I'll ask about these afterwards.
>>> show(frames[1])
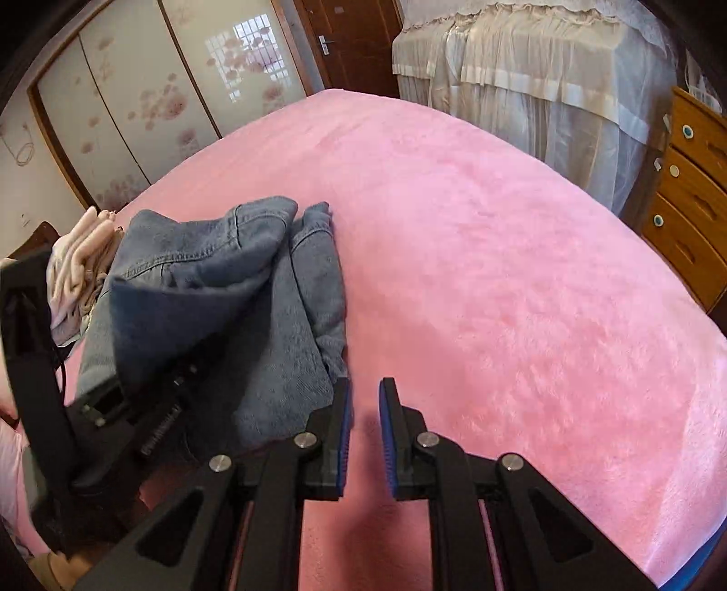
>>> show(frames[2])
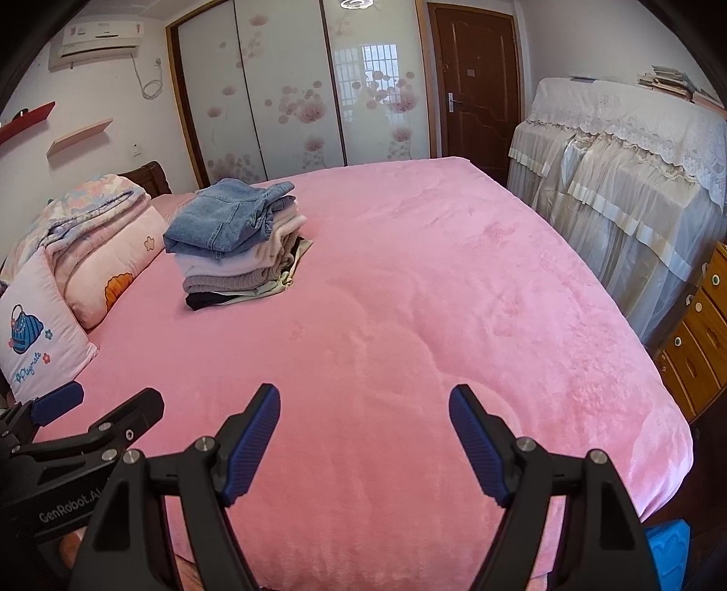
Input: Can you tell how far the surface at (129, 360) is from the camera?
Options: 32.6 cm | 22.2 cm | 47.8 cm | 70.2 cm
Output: 47.8 cm
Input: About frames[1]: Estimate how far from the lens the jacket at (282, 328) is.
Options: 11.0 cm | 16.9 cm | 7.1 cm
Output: 16.9 cm
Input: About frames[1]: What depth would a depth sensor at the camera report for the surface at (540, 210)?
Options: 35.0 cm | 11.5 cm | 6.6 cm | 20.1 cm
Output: 20.1 cm
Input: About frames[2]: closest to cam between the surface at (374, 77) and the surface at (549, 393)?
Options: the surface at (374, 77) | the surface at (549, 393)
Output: the surface at (549, 393)
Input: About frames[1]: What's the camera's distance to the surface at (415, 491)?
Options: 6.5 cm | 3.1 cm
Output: 6.5 cm
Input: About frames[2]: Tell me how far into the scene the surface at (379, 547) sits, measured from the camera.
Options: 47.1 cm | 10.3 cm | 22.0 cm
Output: 22.0 cm
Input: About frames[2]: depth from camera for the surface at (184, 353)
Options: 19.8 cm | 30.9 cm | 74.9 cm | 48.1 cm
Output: 48.1 cm
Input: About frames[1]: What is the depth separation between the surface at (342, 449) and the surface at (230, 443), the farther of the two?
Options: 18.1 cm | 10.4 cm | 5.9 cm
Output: 5.9 cm
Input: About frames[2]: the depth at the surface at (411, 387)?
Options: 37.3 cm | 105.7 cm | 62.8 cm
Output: 37.3 cm
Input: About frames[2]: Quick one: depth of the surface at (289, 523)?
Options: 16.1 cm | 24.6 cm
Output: 24.6 cm
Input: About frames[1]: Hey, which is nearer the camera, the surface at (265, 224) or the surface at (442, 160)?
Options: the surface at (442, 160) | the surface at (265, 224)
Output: the surface at (265, 224)
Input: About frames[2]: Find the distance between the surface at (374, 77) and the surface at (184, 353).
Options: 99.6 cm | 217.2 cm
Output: 217.2 cm
